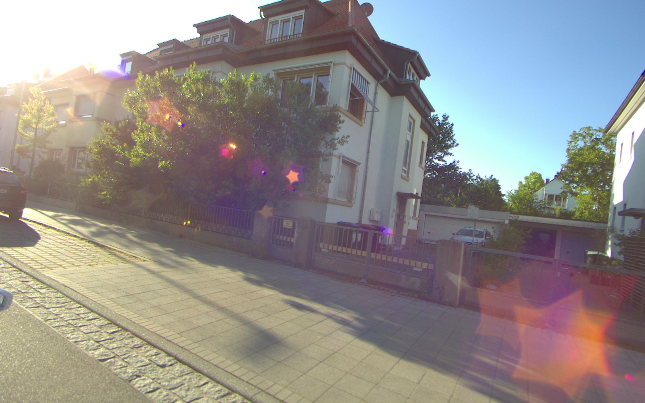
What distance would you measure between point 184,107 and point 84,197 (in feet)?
26.0

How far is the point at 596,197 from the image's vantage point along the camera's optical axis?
2947 cm

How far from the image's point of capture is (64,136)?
875 inches

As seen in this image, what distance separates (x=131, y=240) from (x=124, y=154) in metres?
4.35

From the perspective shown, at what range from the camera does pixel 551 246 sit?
23632 millimetres

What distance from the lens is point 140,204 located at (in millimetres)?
12226

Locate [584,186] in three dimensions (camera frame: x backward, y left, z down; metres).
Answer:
(-31.79, -24.99, -2.24)

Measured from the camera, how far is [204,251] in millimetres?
8494

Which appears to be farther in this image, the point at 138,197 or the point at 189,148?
the point at 138,197

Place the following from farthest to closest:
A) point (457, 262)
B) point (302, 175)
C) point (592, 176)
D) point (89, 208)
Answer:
point (592, 176)
point (89, 208)
point (302, 175)
point (457, 262)

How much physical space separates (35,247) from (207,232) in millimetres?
3851

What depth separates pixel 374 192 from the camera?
14.3 m

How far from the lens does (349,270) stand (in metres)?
7.47

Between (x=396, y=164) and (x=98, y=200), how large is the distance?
40.7 feet

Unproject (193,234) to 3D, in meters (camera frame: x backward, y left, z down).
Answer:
(-10.07, 3.97, 0.70)

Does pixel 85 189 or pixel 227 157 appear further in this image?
pixel 85 189

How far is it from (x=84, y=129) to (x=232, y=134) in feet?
51.5

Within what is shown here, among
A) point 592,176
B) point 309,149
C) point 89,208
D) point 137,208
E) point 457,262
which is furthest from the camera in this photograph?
point 592,176

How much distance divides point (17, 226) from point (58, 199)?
7.53 meters

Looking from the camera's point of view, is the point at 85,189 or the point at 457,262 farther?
the point at 85,189

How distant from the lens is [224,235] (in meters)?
9.39

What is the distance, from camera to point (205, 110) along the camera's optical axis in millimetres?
8849

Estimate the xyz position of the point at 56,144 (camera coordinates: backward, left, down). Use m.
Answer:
(-22.83, 18.43, -4.35)
